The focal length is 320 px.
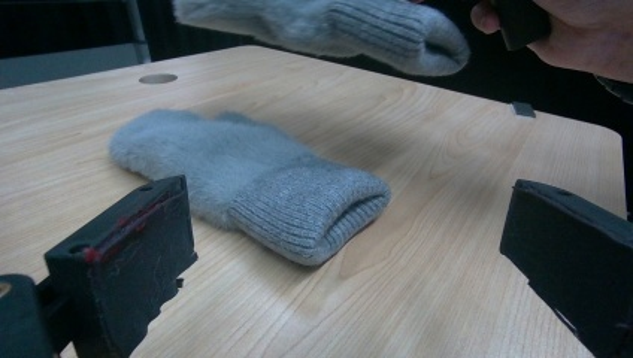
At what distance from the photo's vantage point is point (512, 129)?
348 mm

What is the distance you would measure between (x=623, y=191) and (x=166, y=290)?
1.076 feet

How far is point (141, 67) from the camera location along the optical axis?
490 mm

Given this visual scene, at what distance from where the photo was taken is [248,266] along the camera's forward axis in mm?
175

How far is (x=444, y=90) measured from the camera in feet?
1.494

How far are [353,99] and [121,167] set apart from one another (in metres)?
0.269

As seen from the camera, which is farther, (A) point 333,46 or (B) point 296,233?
(A) point 333,46

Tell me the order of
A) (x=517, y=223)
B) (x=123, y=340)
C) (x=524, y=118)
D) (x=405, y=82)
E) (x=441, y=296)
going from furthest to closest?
1. (x=405, y=82)
2. (x=524, y=118)
3. (x=441, y=296)
4. (x=517, y=223)
5. (x=123, y=340)

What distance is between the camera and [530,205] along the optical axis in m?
0.083

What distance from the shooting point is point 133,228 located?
66 mm

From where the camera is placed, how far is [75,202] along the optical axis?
0.215 m

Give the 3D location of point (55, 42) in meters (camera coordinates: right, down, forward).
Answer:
(-0.838, -0.440, 1.037)

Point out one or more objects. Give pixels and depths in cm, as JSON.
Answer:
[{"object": "tabletop", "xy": [326, 111], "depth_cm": 36.8}]

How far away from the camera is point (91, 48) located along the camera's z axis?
3.613 ft

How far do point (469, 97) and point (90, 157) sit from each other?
439 millimetres

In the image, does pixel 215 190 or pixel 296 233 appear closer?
pixel 296 233

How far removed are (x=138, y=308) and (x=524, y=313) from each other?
169 mm

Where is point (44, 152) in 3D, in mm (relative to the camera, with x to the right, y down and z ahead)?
(-227, -21, 268)
